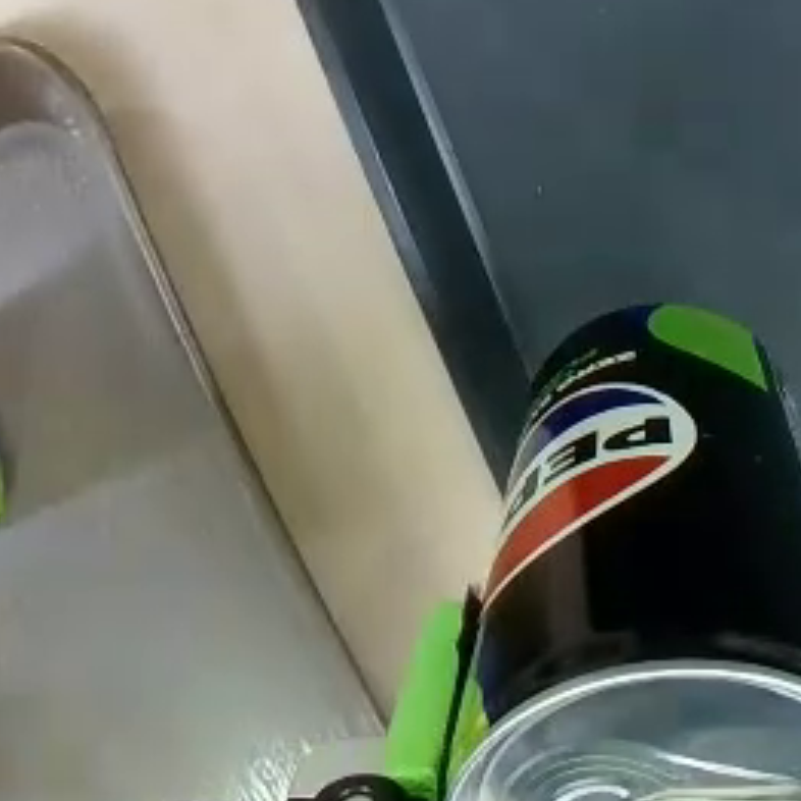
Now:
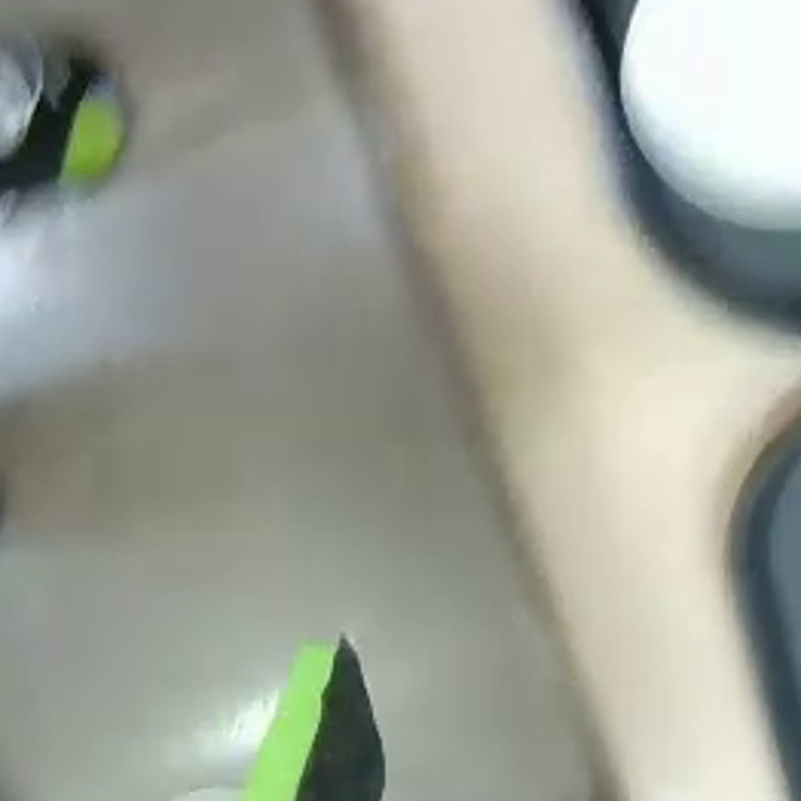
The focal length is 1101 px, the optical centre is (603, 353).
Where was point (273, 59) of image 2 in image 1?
[147, 403]
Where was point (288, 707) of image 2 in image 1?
on the gripper
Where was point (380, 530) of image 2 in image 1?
out of view
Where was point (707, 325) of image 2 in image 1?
hidden
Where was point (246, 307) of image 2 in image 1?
[162, 641]
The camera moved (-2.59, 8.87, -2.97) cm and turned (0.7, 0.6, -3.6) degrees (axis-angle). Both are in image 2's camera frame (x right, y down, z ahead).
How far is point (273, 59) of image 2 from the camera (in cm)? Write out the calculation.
Match in image 1: (147, 403)
Lens distortion: too large to triangulate
Estimated depth ≈ 28.5 cm
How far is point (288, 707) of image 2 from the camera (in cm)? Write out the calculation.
Match in image 1: it moves with the camera, so can't triangulate
Estimated depth ≈ 11.8 cm
